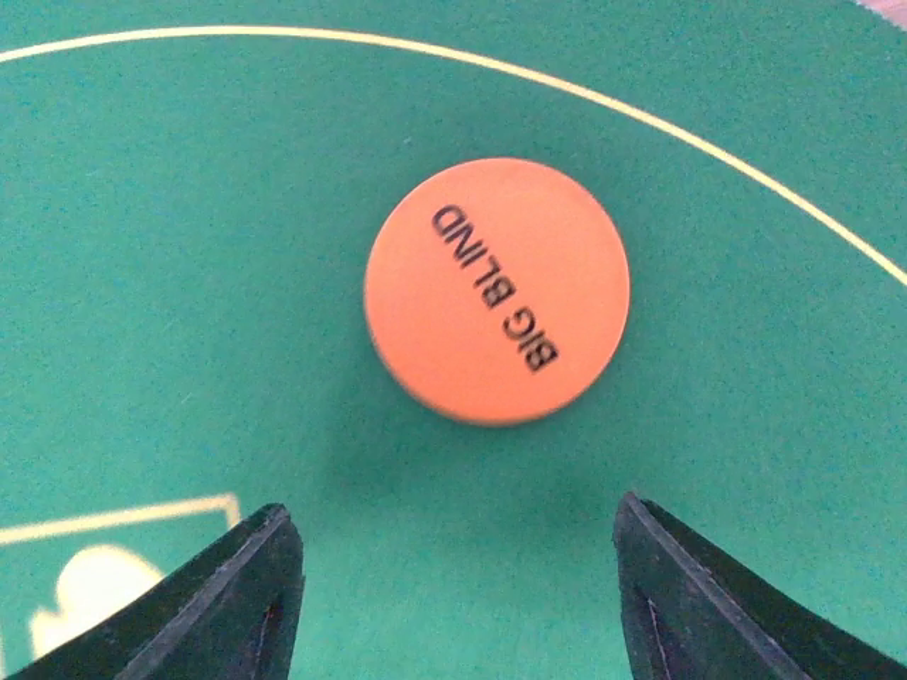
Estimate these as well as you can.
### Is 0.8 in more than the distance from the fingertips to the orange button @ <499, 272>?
no

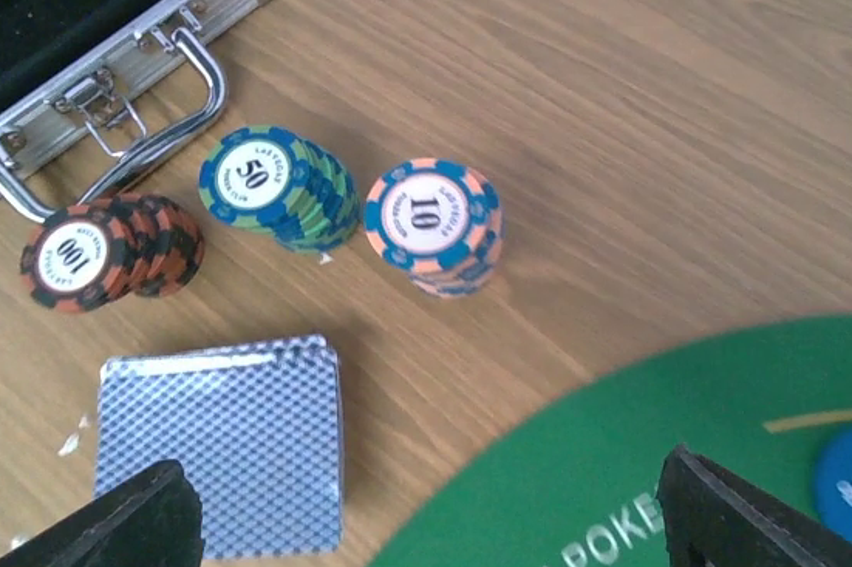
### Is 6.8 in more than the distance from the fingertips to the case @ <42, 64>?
no

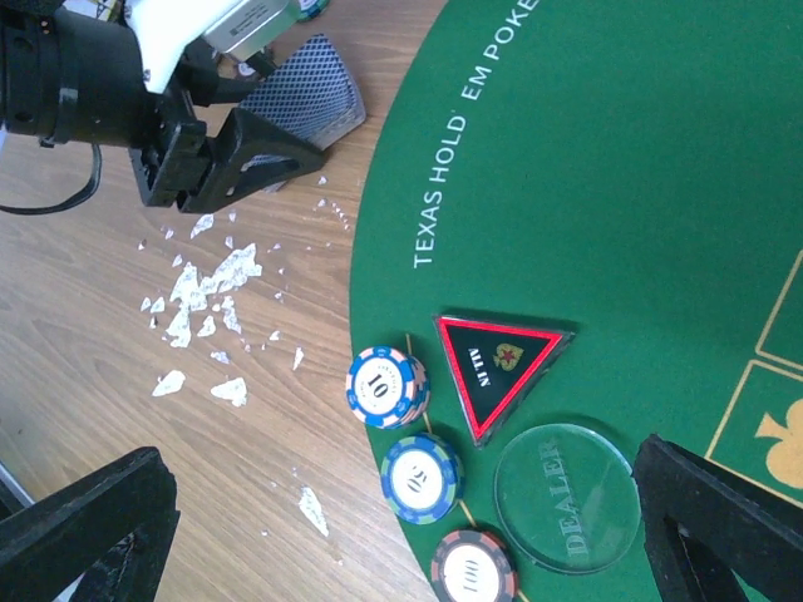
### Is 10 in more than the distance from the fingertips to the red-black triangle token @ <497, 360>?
yes

